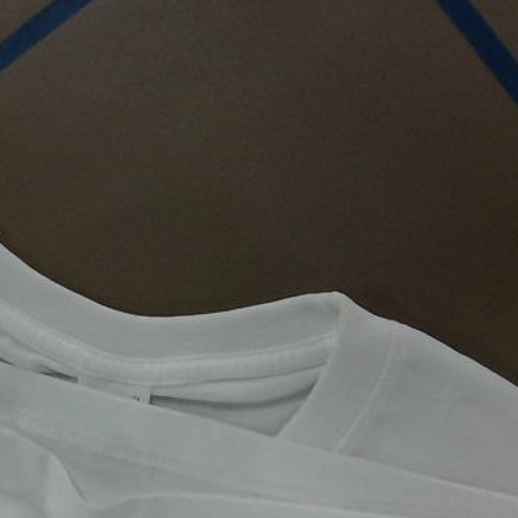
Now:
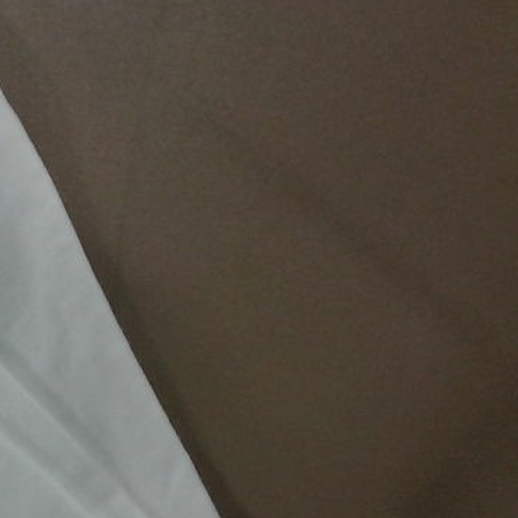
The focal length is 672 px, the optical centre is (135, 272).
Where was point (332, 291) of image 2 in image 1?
out of view
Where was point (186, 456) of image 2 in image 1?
out of view
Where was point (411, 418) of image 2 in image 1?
out of view
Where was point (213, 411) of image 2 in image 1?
out of view
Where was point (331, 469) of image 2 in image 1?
out of view
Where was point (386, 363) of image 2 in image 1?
out of view
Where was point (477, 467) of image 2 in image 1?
out of view
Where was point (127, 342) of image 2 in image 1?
out of view
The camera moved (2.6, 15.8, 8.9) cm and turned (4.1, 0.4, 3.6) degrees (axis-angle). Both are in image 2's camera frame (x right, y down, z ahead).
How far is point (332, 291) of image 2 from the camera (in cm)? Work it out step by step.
Match in image 1: out of view, so can't triangulate
Depth ≈ 16.4 cm
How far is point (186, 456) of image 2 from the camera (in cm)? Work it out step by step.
Match in image 1: out of view, so can't triangulate
Depth ≈ 15.8 cm
